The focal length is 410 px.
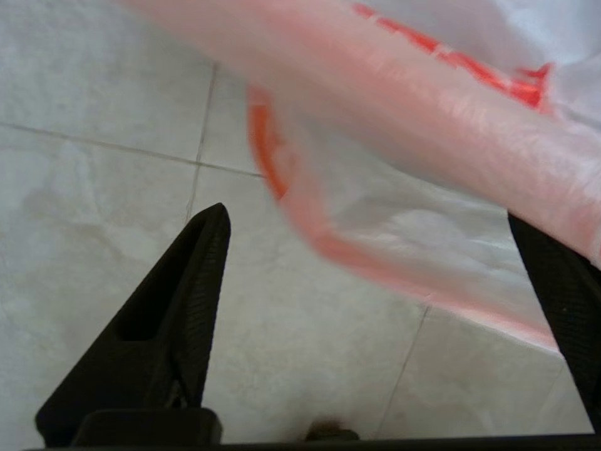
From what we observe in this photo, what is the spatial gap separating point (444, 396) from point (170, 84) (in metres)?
0.54

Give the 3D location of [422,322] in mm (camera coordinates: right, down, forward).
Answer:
(159, 126, 520)

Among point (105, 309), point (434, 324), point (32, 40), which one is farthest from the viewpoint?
point (434, 324)

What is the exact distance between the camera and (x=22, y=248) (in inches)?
15.34

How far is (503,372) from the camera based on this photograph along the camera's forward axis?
1.935ft

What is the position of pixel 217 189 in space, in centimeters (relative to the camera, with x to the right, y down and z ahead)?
(-7.9, -3.5, 40.4)

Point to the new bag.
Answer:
(467, 145)

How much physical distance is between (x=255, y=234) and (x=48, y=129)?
0.20m

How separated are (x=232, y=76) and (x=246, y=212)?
0.13m

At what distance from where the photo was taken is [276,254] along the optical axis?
1.449 ft

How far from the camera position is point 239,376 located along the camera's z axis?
490mm

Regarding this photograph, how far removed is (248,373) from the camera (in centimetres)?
49.0

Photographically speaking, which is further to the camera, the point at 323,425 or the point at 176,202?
the point at 323,425

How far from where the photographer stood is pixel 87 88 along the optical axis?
0.35 m

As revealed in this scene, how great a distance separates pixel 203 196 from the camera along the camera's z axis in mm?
404

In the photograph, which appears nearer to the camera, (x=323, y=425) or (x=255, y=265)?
(x=255, y=265)

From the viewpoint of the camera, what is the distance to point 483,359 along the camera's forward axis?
570mm

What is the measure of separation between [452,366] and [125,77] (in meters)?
0.53
